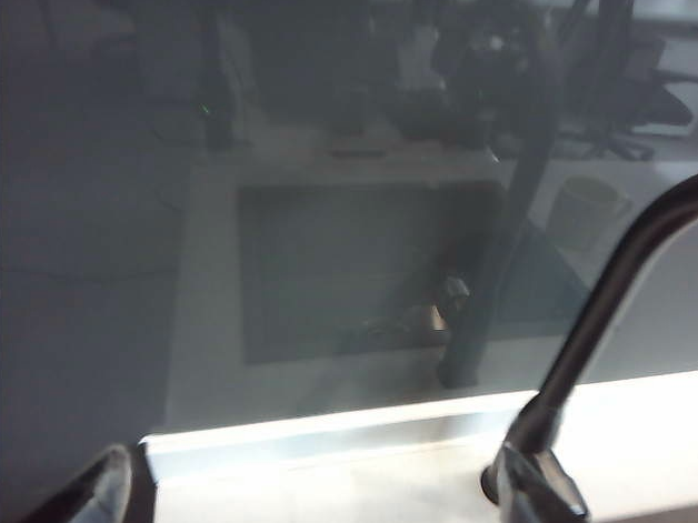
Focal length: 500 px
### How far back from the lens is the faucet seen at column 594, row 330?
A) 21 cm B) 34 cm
B) 34 cm

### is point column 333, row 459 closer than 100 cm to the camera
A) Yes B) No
A) Yes

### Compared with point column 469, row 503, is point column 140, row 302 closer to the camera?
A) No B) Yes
B) Yes

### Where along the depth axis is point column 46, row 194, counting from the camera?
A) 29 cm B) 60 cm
A) 29 cm

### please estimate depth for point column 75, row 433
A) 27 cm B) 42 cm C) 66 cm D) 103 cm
B) 42 cm

